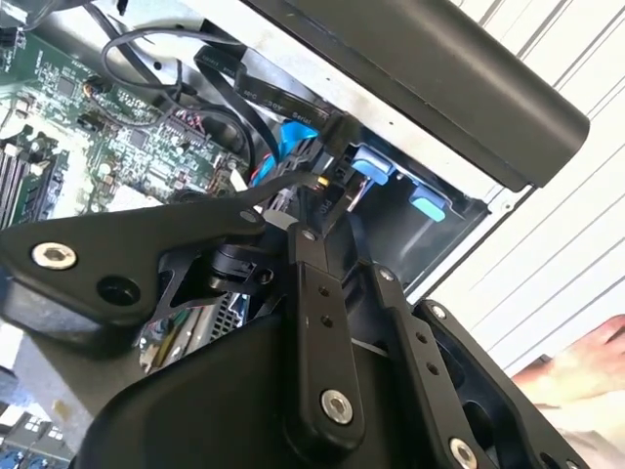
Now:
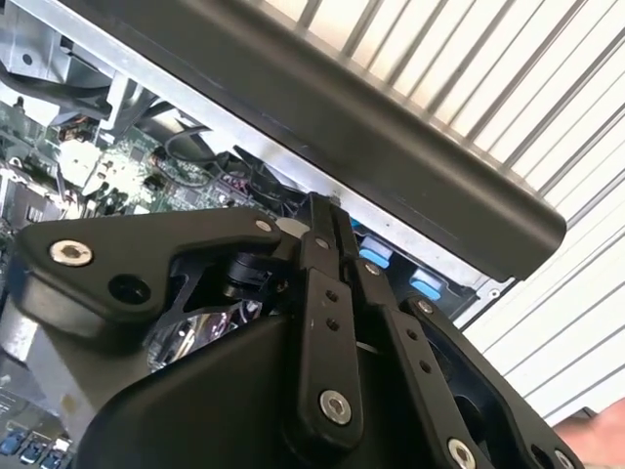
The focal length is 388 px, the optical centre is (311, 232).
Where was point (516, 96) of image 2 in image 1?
[498, 18]
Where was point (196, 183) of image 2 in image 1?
[143, 121]
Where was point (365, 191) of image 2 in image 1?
[367, 78]
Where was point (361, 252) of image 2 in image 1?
[356, 166]
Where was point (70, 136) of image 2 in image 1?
out of view
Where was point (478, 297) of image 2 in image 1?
[489, 212]
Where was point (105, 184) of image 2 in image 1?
[28, 127]
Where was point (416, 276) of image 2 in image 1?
[418, 193]
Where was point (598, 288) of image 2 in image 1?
[568, 229]
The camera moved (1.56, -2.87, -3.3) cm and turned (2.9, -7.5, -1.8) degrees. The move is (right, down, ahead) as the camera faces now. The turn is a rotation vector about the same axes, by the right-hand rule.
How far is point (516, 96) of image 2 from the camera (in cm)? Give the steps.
Match in image 1: (498, 18)
Lens distortion: small
Corrected for the turn = (498, 18) rotated by (-2.9, 7.5, 1.8) degrees = (566, 35)
Parallax in y = 35 - 96 = -61 px
Pixels from centre = 35 - 232 = -197 px
Depth = (focal length * move down - pixels from centre * move ahead) / parallax = (388 * (-2.87) - (-197) * (-3.3)) / (-61) = (-1113.56 - 650.1) / (-61) = -1763.66 / (-61) = 28.9 cm
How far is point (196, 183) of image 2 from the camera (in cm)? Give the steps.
Match in image 1: (143, 121)
Lens distortion: small
Corrected for the turn = (143, 121) rotated by (-2.9, 7.5, 1.8) degrees = (205, 142)
Parallax in y = 142 - 183 = -41 px
Pixels from centre = 142 - 232 = -90 px
Depth = (focal length * move down - pixels from centre * move ahead) / parallax = (388 * (-2.87) - (-90) * (-3.3)) / (-41) = (-1113.56 - 297) / (-41) = -1410.56 / (-41) = 34.4 cm
